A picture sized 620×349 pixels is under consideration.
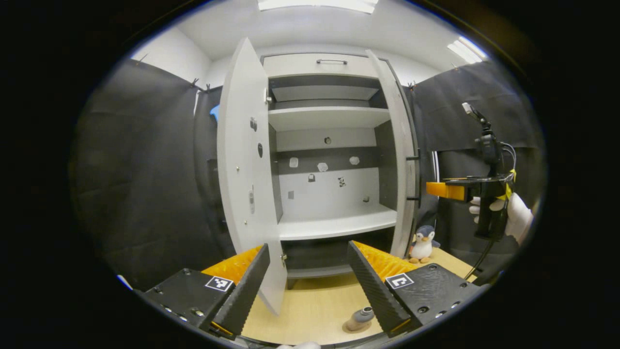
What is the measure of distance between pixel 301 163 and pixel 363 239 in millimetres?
507

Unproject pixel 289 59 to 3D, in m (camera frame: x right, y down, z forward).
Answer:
(-0.071, -0.468, 0.393)

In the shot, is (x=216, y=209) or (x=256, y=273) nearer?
(x=256, y=273)

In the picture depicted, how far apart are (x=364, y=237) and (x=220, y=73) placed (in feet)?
5.814

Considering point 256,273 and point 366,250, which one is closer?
point 256,273

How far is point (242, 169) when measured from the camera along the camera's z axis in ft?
0.766

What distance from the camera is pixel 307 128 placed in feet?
2.208

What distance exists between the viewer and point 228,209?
0.184 m

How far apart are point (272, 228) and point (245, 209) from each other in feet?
0.585

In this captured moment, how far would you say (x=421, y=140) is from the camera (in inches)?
33.77

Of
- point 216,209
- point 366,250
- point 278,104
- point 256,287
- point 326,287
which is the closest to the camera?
point 256,287

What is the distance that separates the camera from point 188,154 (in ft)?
2.325

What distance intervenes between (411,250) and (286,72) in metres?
0.986

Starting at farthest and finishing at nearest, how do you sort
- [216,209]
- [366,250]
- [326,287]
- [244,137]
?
1. [216,209]
2. [326,287]
3. [244,137]
4. [366,250]

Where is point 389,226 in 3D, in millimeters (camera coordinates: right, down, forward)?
(270, 190, 448)

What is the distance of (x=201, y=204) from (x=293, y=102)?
2.776 ft

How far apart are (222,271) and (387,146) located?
68.8 centimetres

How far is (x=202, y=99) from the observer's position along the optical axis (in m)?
0.777

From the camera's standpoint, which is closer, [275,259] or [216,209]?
[275,259]

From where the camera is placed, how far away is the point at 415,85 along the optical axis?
2.660 ft

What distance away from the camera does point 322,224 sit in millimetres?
528

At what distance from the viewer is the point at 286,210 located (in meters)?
0.700

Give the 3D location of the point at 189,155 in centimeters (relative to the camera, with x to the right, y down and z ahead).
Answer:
(-71.7, -14.0, 71.8)
